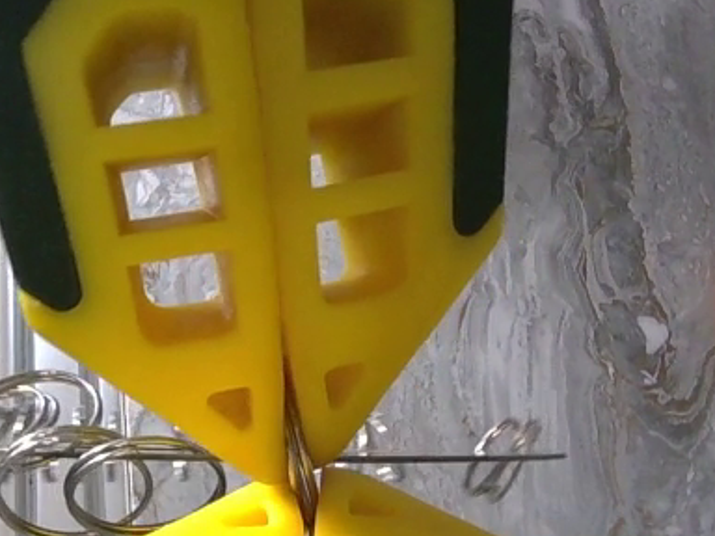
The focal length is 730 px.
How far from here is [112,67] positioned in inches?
2.64

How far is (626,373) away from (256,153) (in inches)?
15.10

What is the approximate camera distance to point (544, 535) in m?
0.371

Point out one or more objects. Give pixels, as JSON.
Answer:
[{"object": "keyring", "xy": [80, 466]}]

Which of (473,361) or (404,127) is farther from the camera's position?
(473,361)

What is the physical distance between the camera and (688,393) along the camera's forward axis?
1.367 ft

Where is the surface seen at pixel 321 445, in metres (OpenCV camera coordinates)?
(-0.004, 0.021, 0.086)

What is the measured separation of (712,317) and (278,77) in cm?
43.1

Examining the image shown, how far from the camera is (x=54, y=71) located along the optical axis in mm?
60

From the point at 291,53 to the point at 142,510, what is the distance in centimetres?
29.9

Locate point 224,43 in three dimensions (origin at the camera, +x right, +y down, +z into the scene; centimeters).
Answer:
(-1.2, -2.0, 6.3)

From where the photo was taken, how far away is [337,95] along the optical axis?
0.069 metres

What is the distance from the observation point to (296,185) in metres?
0.071

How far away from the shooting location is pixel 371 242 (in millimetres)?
83

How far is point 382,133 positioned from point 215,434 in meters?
0.038

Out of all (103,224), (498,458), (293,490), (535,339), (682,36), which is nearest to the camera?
(103,224)

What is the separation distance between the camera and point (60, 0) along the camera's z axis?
0.190 feet

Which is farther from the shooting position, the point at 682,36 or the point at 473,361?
the point at 682,36
